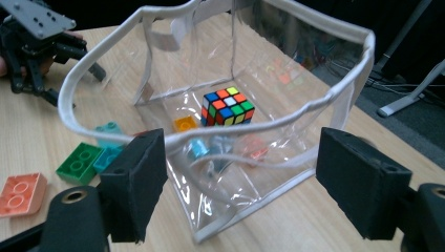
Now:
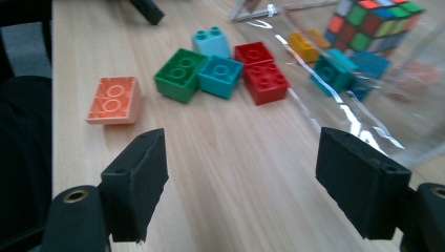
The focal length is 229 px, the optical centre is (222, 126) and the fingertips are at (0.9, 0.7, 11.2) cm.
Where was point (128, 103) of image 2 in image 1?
[30, 197]
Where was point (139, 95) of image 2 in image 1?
[44, 184]
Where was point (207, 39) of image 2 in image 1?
[104, 132]
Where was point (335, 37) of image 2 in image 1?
[205, 122]
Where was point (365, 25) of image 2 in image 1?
[218, 118]
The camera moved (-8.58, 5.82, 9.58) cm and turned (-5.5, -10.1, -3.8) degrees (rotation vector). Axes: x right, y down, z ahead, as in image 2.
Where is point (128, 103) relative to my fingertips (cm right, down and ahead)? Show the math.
In image 1: (30, 197)
Lens distortion: small
With the camera's turn undone = (30, 197) rotated by (5.5, 10.1, 3.8) degrees = (91, 157)
Parallax in y = 157 - 103 = 54 px
Pixels from centre = 157 - 126 = 31 px
Depth = (focal length * move down - pixels from centre * move ahead) / parallax = (229 * 5.82 - 31 * 9.58) / 54 = (1332.78 - 296.98) / 54 = 1035.8 / 54 = 19.2 cm
Right of the camera = (x - centre x) * depth / focal length = (128 - 222) * 19.2 / 229 = -7.9 cm
Down from the camera = (y - centre y) * depth / focal length = (103 - 126) * 19.2 / 229 = -1.9 cm
Offset = (right, down, depth) - fingertips = (-7.9, -1.9, 19.2) - (0.9, 0.7, 11.2) = (-8.8, -2.6, 8.0) cm
Would the fingertips close on that exact spot? no
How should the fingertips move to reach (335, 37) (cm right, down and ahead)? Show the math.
In image 1: (205, 122)
Lens distortion: small
With the camera's turn undone = (205, 122) rotated by (5.5, 10.1, 3.8) degrees = (247, 100)
Parallax in x = 247 - 335 = -88 px
Pixels from centre = 247 - 222 = 25 px
Depth = (focal length * move right - pixels from centre * move ahead) / parallax = (229 * (-8.58) - 25 * 9.58) / (-88) = (-1964.82 - 239.5) / (-88) = -2204.32 / (-88) = 25.0 cm
Right of the camera: about 12.5 cm
Down from the camera: about -9.8 cm
Offset = (right, down, depth) - fingertips = (12.5, -9.8, 25.0) - (0.9, 0.7, 11.2) = (11.6, -10.5, 13.8) cm
Would the fingertips close on that exact spot? no
